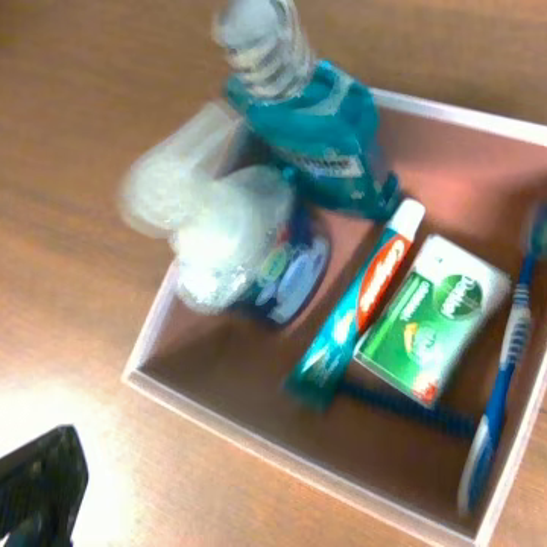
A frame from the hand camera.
Question: The container at (x=482, y=164) — how far ahead of the fingertips along the approach axis, in centimeters?
Answer: 21.3

Question: Sideways distance, fingertips to the toothpaste tube at (x=316, y=374), in centimeters?
Answer: left: 0.4

Question: In this picture, how far from the camera is the toothpaste tube at (x=316, y=374), in centimeters?
Answer: 30.3

Question: Could you tell me how far to the left or right the container at (x=482, y=164) is from the fingers, in centimeters?
Answer: right: 9.2

Question: To aim straight at the container at (x=482, y=164), how far up or down in the gripper's frame should the gripper travel, in centimeters?
Answer: up: 0.9

